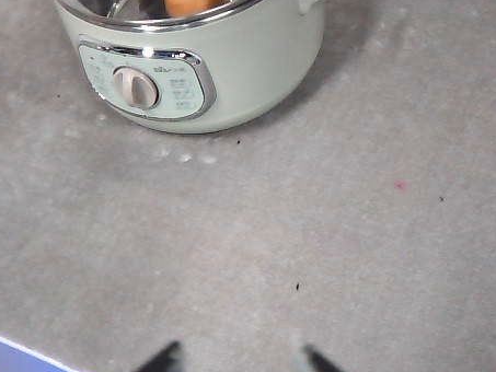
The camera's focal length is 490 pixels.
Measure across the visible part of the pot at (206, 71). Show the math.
Actual size ≈ 20.8 cm
Edge pixels: (81, 64), (311, 64)
Size in pixels = 311 - 81 = 230 px
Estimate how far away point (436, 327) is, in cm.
38.0
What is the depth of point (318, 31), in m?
0.457
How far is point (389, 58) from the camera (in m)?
0.507
